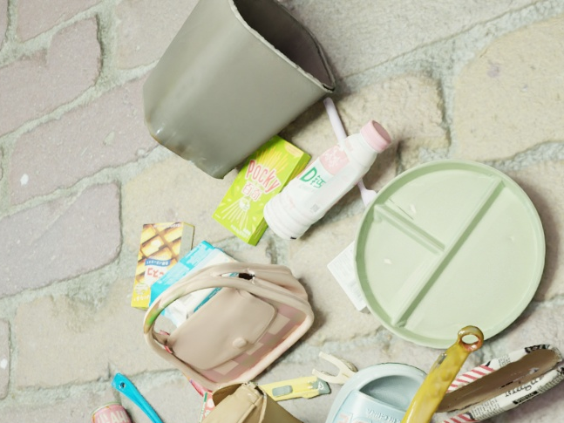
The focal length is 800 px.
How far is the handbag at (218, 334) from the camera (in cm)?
106.4
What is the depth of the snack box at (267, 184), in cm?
119.1
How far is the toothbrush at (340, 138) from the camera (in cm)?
111.7
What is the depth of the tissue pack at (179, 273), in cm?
117.9
